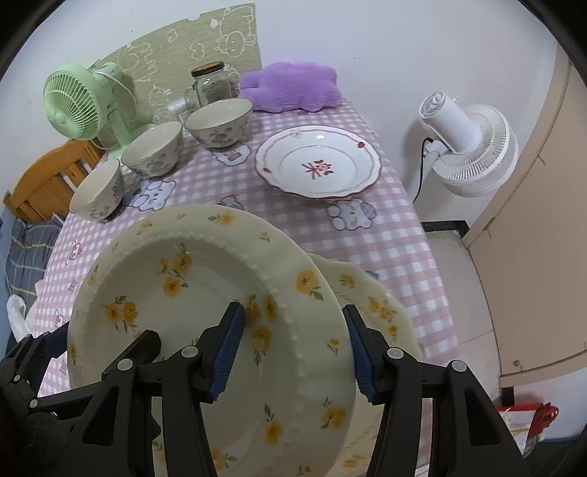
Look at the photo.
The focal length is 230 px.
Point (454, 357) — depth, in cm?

17.5 centimetres

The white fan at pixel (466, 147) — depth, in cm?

38.6 centimetres

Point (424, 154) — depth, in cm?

48.6 centimetres

